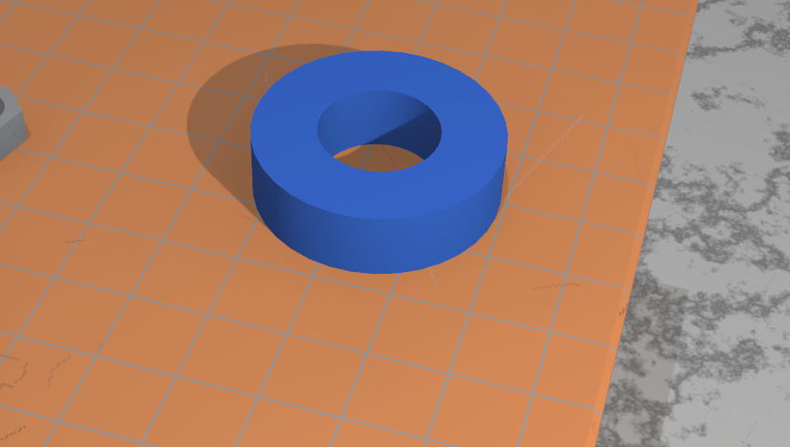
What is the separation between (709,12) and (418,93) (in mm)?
1539

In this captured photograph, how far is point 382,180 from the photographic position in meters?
0.358

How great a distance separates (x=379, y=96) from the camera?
38.4 cm

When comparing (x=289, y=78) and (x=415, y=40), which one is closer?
(x=289, y=78)

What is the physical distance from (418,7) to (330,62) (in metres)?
0.061

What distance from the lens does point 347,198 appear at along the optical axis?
35.2 centimetres

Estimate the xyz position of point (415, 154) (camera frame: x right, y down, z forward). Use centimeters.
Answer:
(0.5, -1.9, 39.4)

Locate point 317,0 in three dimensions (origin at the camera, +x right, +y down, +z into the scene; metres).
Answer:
(-0.024, -0.068, 0.442)

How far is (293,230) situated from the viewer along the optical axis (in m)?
0.361

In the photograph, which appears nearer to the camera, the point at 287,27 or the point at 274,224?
the point at 274,224

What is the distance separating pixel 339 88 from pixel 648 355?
109.8 cm

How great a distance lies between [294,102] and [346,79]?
0.017m

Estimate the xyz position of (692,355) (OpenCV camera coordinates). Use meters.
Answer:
(0.295, 0.131, 1.436)

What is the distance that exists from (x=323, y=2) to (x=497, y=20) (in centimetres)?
5.3

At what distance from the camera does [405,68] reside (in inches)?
15.34

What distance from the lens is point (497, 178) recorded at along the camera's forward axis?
0.365 m

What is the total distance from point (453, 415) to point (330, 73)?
106 mm

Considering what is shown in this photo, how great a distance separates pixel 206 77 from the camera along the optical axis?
0.414 metres

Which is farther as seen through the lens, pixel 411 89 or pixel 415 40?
pixel 415 40

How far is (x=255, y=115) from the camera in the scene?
0.373m

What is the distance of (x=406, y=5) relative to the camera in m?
0.442
